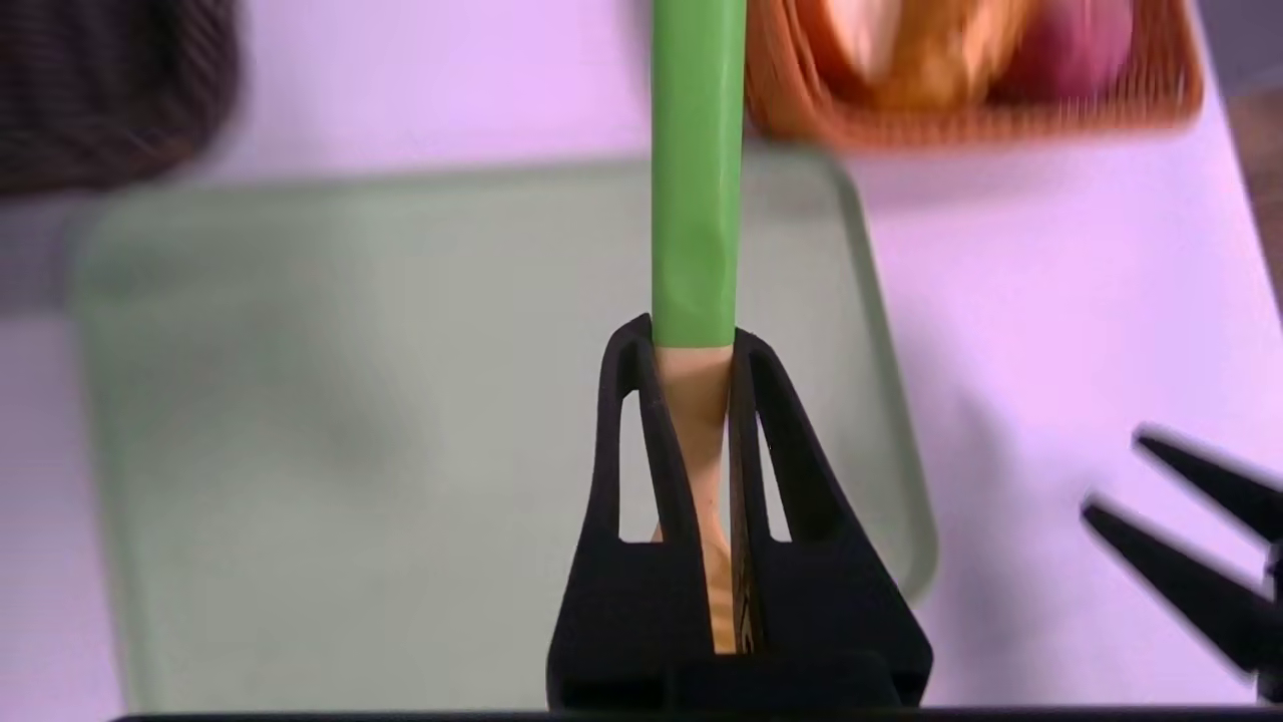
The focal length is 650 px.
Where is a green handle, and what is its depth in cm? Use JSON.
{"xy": [697, 73], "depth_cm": 11.3}
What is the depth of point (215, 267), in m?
0.279
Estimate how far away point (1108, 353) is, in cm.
46.5
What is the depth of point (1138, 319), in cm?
48.1
